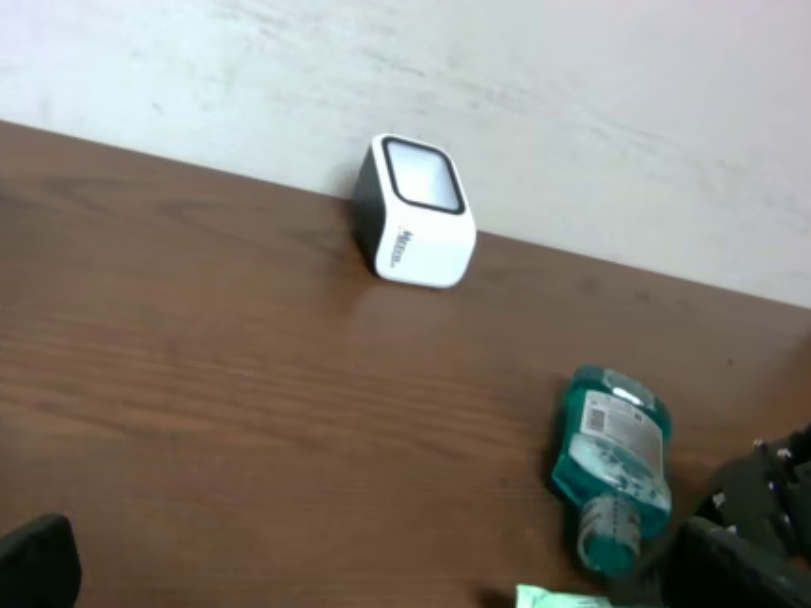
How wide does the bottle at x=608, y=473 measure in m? 0.069
